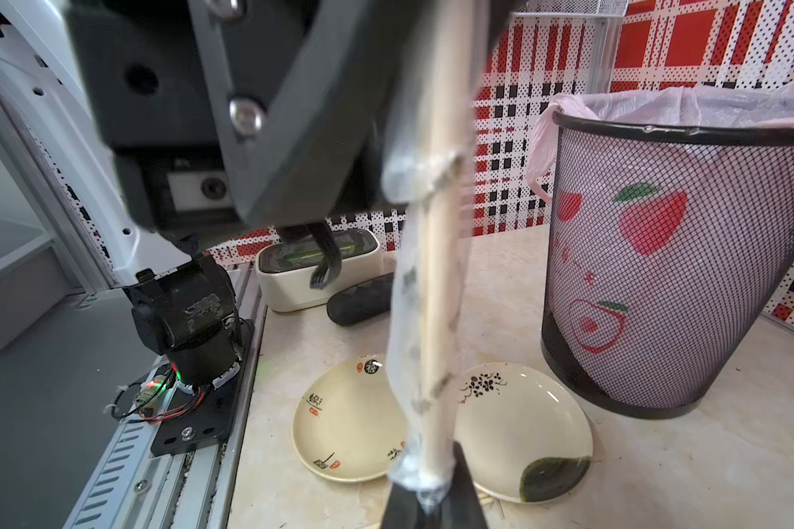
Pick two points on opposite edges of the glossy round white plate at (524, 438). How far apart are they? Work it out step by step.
Real span ≈ 14.4 cm
Edge pixels: (524, 366), (524, 502)
Span in the image = 502 − 366 = 136 px
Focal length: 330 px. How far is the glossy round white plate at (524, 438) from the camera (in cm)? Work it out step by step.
Depth = focal length × real span / span in the image = 330 × 14.4 / 136 = 34.9 cm
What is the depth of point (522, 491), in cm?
28.4
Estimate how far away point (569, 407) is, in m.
0.349
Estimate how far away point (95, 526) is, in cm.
27.8
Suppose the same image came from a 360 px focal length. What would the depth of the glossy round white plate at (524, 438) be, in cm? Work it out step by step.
Depth = focal length × real span / span in the image = 360 × 14.4 / 136 = 38.1 cm
